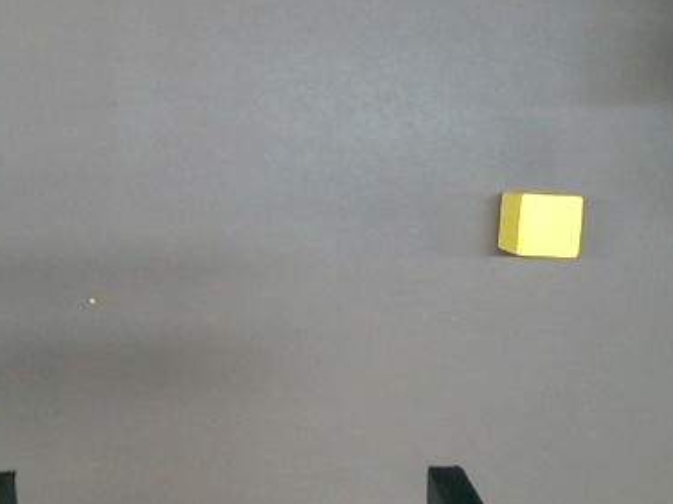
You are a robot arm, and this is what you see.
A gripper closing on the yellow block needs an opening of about 0.062 metres.
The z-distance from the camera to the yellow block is 0.550 metres.
